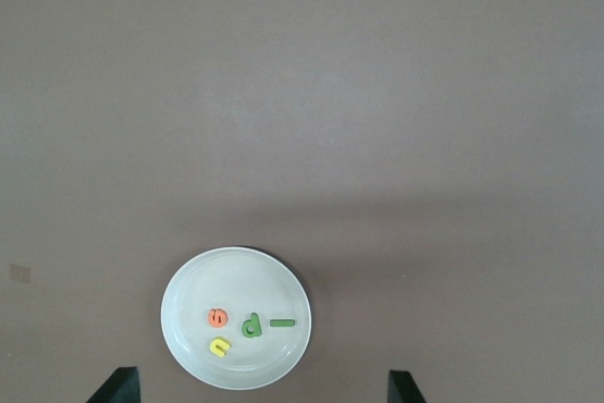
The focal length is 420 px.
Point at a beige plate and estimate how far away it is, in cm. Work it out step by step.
Position in the image: (234, 278)
Endpoints: (161, 318), (311, 318)
Span in the image = 311 - 161 = 150 px
Actual span: about 19.9 cm
Distance = focal length * actual span / span in the image = 420 * 19.9 / 150 = 55.7 cm
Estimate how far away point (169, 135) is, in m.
0.537
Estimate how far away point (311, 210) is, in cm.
54.5
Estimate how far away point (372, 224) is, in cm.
54.3
